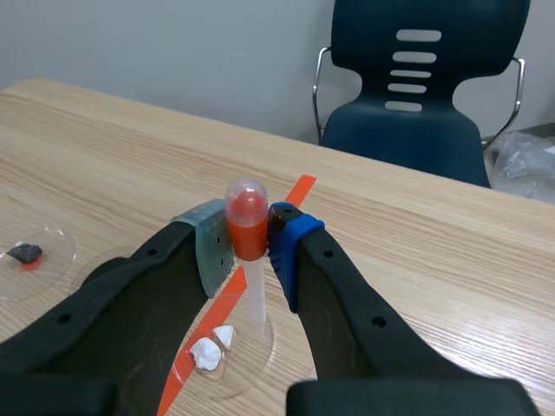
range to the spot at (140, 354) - 75mm
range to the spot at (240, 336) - 302mm
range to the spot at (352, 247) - 360mm
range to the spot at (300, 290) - 97mm
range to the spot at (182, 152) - 490mm
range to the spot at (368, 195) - 407mm
